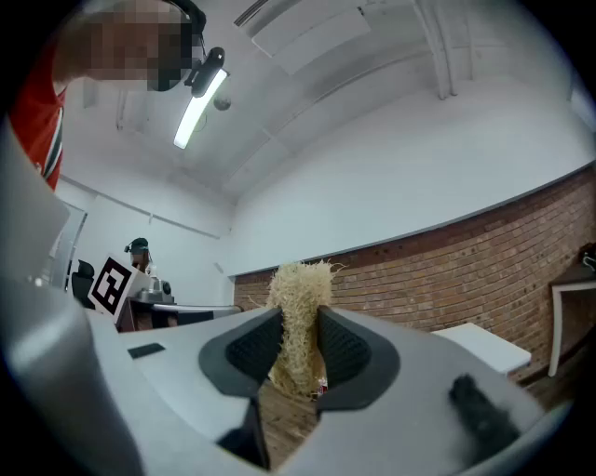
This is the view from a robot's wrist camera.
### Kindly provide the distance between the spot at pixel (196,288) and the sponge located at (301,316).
103.8 inches.

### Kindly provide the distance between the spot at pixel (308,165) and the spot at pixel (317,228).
38.6 inches.

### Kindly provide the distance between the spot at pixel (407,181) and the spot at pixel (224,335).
55.2 inches.

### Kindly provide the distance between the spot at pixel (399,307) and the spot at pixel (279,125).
100.6 inches.

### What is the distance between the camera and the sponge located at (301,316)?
3.9 inches.

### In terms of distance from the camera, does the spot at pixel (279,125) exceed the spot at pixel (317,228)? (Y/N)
Y.

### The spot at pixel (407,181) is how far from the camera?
37.7 inches.

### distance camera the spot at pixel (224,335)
2.2 inches.

